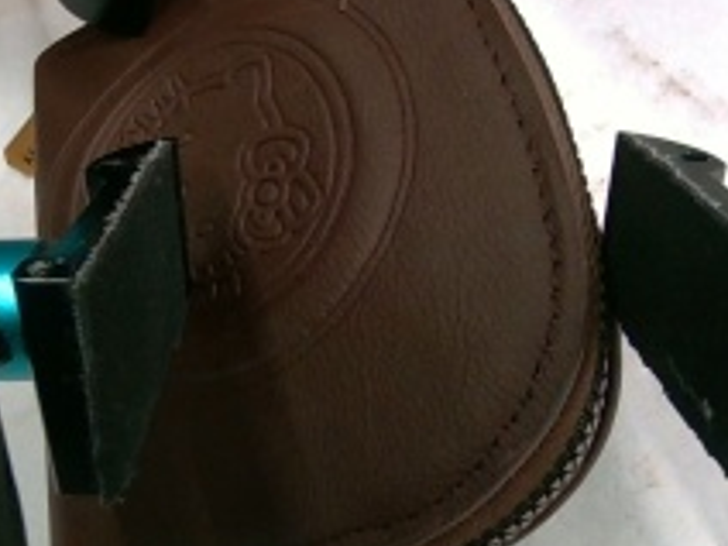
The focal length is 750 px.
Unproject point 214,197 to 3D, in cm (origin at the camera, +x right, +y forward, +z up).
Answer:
(-2.1, 10.3, 1.1)

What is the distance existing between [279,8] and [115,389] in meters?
0.064

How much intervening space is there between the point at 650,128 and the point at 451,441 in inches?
4.20

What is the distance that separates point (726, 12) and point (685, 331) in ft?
0.425

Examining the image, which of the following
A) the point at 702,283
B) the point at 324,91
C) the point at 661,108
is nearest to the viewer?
the point at 702,283

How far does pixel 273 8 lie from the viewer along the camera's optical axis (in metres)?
0.109

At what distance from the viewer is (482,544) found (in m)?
0.082

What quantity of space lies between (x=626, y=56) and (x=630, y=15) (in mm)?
15

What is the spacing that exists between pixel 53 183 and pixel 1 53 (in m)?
0.084

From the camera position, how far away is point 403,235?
0.289 ft

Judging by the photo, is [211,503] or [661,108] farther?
[661,108]

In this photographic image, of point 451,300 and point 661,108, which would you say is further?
point 661,108

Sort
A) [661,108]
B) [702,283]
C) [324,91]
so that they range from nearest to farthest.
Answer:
1. [702,283]
2. [324,91]
3. [661,108]

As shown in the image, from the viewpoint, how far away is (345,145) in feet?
0.315

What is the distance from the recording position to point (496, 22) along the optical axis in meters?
0.094

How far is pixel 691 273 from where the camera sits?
8.0 centimetres

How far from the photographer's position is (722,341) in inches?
2.99

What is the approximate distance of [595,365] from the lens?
0.265ft

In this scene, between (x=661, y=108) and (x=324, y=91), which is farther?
(x=661, y=108)

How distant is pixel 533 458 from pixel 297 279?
0.035 metres

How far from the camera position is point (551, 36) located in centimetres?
17.7

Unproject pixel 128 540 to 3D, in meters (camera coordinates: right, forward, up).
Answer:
(-0.029, 0.093, -0.033)

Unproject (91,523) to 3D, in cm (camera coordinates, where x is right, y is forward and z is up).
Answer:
(-3.5, 9.5, -3.2)
